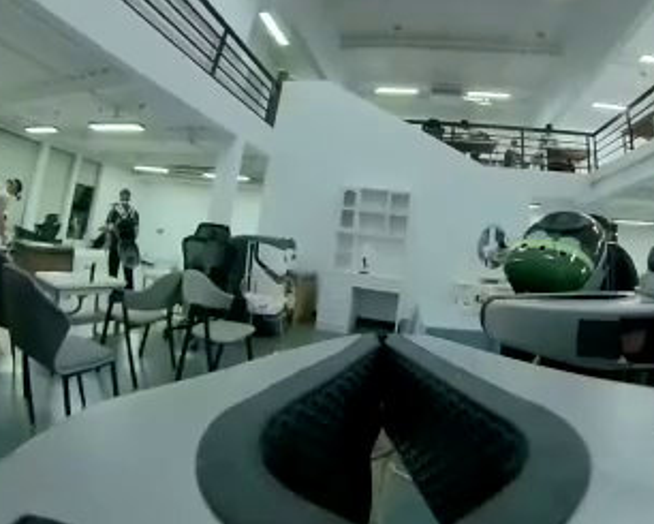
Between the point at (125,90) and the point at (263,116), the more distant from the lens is the point at (263,116).
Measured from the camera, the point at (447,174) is 4.21 m away.
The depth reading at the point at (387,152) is 4.40 m.
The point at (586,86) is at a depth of 4.76 m.
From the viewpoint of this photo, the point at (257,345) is 3.39 m away.
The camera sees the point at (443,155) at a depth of 4.21 m.
